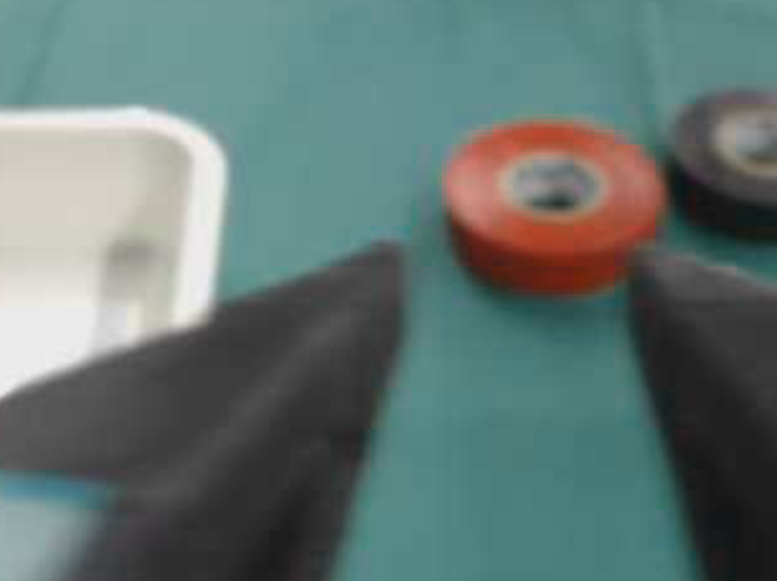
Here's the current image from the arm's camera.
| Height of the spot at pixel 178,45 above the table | 0.0 inches |
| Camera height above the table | 13.1 inches |
